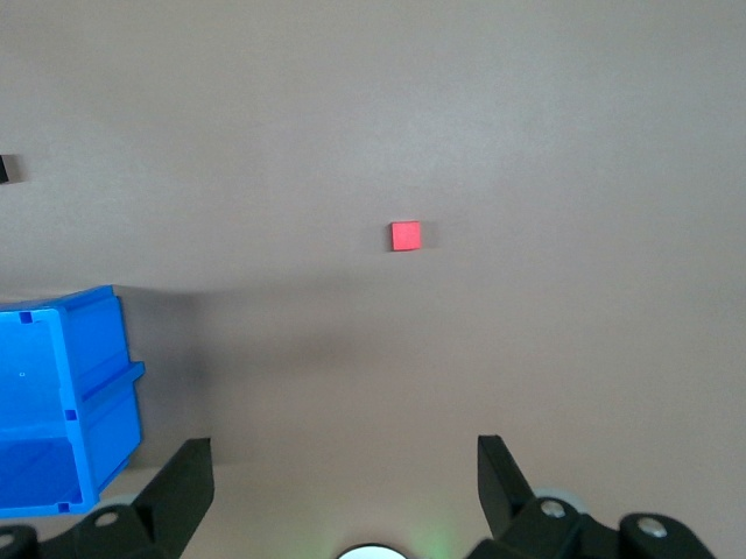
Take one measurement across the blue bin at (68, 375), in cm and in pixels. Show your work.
Actual span ≈ 25.5 cm
Edge pixels: (72, 295), (72, 512)
Span in pixels = 512 - 295 = 217 px
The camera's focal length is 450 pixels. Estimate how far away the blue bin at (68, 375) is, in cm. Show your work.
Depth = focal length * actual span / span in pixels = 450 * 25.5 / 217 = 52.9 cm
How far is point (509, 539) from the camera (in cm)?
9.4
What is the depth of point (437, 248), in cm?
61.9
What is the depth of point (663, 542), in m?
0.091
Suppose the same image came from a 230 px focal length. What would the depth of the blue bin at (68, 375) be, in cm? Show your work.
Depth = focal length * actual span / span in pixels = 230 * 25.5 / 217 = 27.0 cm
